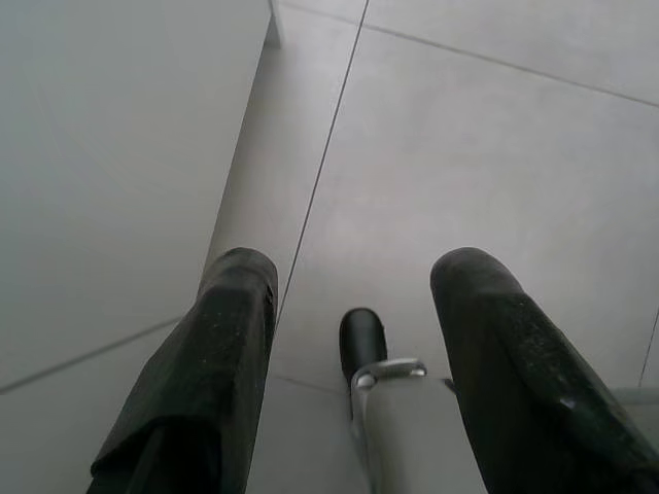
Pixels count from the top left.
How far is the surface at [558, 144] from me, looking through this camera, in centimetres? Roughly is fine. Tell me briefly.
Approximately 66 cm.
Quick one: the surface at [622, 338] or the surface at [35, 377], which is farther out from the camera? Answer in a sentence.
My answer is the surface at [622, 338].
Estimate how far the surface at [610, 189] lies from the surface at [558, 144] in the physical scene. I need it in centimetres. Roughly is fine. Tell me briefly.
Approximately 11 cm.
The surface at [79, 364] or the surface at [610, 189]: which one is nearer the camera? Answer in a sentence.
Pretty sure it's the surface at [79, 364].
